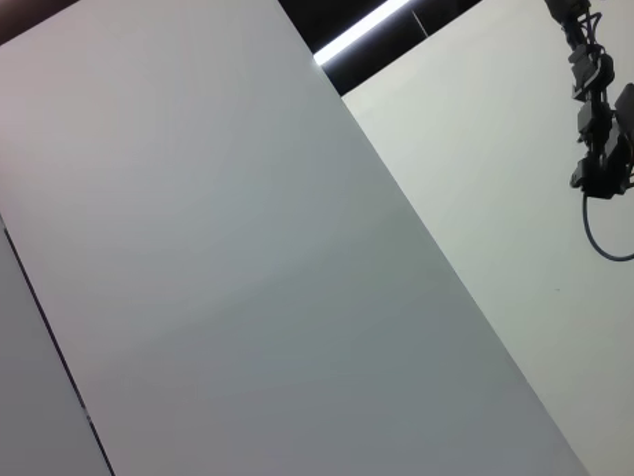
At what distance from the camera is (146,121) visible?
96.8 cm

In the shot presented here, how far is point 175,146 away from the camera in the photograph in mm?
953

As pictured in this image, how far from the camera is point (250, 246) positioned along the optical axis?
2.967ft

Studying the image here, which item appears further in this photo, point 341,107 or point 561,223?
point 561,223

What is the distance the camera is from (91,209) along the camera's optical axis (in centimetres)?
95.1

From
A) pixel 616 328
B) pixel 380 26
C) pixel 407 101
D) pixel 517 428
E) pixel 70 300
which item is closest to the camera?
pixel 517 428

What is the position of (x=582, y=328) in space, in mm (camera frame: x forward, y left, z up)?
(2402, -766, -261)

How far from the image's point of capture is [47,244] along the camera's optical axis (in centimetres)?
95.0

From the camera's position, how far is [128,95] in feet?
3.22

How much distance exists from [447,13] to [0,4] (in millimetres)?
1831

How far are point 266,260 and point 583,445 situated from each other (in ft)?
5.59

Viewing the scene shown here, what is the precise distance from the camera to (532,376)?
2421 millimetres

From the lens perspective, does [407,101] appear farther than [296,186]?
Yes

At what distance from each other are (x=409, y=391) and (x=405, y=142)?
210.7 cm

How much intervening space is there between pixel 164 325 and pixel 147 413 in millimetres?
93

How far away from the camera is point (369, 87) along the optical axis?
3.01 meters

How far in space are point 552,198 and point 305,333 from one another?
1878 millimetres

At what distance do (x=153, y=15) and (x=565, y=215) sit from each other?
1.82m

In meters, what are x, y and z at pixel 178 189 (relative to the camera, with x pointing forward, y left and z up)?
(0.939, 0.154, 0.054)

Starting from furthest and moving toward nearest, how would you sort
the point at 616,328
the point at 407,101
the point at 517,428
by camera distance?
the point at 407,101
the point at 616,328
the point at 517,428

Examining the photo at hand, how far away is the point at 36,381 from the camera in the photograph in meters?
0.85

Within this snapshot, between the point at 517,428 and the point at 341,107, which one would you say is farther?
the point at 341,107

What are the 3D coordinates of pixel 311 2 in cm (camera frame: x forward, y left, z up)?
(382.7, 2.4, 106.8)
